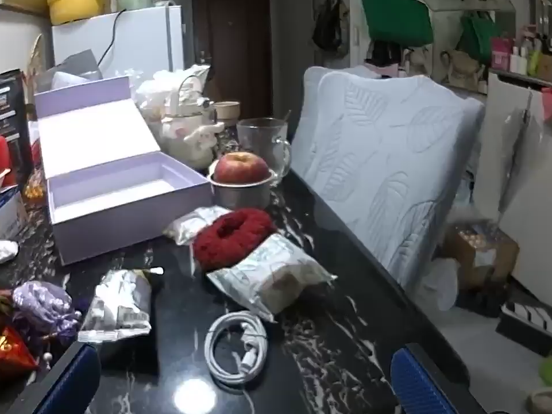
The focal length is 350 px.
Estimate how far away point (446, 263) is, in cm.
140.6
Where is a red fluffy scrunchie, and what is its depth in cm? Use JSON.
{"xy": [242, 230], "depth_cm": 38.0}
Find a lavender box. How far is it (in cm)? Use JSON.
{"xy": [114, 188], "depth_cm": 61.9}
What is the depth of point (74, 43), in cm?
107.5
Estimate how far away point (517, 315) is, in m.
1.090
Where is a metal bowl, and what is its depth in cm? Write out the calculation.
Location: (232, 196)
Edge pixels: (211, 185), (270, 192)
Apparent span = √((270 - 211)² + (192 - 185)²) = 59 px
Actual span ≈ 8.2 cm
Distance from the camera = focal length · actual span / apparent span = 350 · 8.2 / 59 = 48.6 cm
